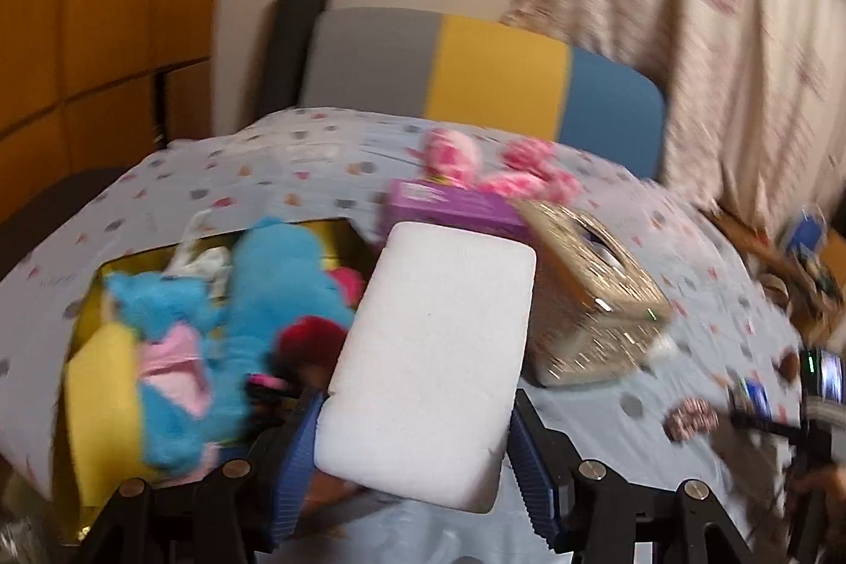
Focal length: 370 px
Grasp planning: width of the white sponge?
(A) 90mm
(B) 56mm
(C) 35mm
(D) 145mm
(B)
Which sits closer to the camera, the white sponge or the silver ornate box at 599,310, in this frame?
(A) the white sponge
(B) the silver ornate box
(A)
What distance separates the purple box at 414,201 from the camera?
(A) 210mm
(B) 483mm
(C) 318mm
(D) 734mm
(C)
